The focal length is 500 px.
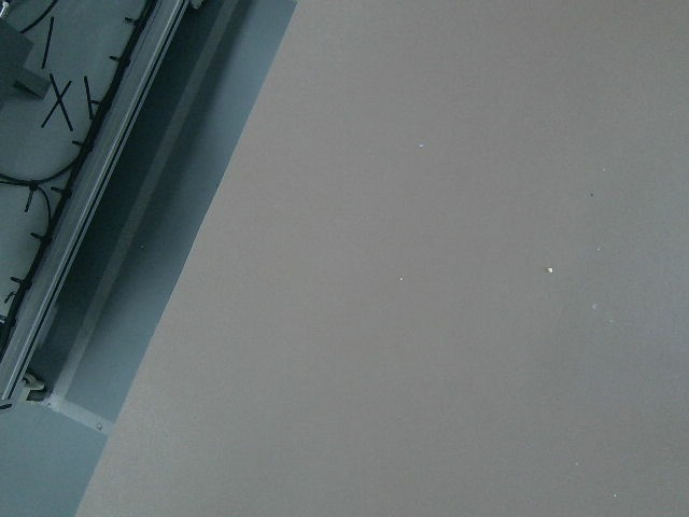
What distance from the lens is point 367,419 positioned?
0.346 meters

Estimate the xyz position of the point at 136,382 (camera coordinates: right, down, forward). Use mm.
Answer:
(-151, 88, 363)

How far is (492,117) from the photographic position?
1.183ft

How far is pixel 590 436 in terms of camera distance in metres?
0.332

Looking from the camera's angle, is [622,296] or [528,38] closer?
[622,296]

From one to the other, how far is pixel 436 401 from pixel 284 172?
0.642 ft

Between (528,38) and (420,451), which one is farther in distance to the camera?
(528,38)

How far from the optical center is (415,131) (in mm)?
365

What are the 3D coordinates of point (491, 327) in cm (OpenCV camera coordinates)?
(10.1, 4.6, 34.5)

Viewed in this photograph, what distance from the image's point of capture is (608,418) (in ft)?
1.090

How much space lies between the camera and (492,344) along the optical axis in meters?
0.344

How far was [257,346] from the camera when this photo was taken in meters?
0.359

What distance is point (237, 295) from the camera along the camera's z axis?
0.364 m

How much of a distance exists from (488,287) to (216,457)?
22.5 cm

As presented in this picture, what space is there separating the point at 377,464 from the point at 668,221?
0.851 feet

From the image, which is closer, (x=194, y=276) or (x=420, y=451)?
(x=420, y=451)

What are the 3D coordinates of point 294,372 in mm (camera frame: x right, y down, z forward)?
(-36, 78, 354)

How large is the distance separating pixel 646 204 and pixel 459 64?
164 millimetres

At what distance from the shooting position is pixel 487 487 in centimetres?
33.4

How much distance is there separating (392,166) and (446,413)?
0.581ft

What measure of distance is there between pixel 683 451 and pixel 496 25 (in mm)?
321
